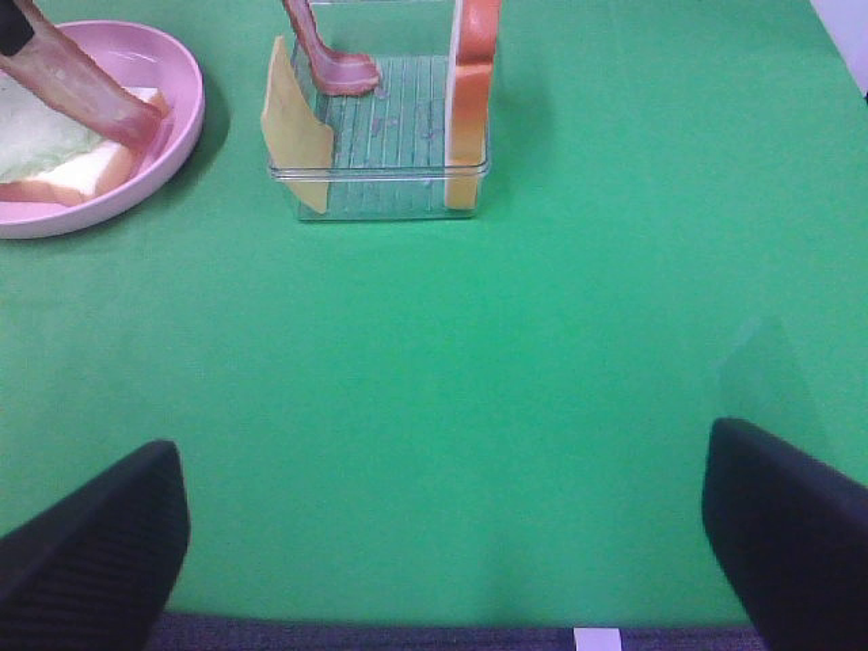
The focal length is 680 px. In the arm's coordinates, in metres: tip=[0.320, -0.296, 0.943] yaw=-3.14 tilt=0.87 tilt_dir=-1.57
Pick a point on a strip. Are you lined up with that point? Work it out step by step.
Strip: pixel (49, 67)
Where the gripper would land, going straight down: (419, 600)
Gap right in the picture ≈ -0.214 m
Gap up in the picture ≈ 0.278 m
Picture right, in the arm's axes = (cos(yaw), sin(yaw)) = (cos(-3.14), sin(-3.14)) = (-1.000, -0.002)
Picture up, in the arm's axes = (-sin(yaw), cos(yaw)) = (0.002, -1.000)
Move = gap right × picture right + gap up × picture up = -0.214 × (-1.000, -0.002) + 0.278 × (0.002, -1.000) = (0.215, -0.278) m
New position = tip + move = (0.320, -0.296) + (0.215, -0.278) = (0.535, -0.574) m
Distance to move = √(0.215² + (-0.278)²) = 0.351 m
Lined up (within 0.02 m)? 0.351 ≥ 0.02, so no
